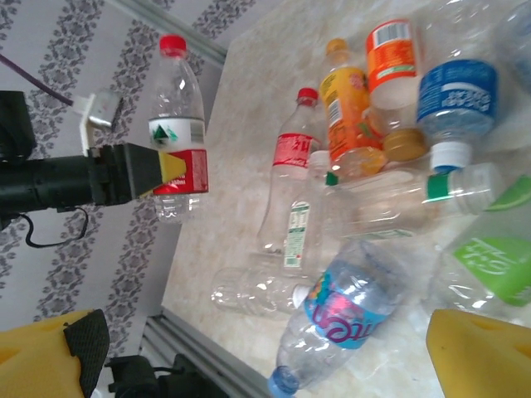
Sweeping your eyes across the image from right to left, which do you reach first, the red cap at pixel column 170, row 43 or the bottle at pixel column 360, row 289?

The bottle.

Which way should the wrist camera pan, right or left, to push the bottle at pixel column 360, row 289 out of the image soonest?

Left.

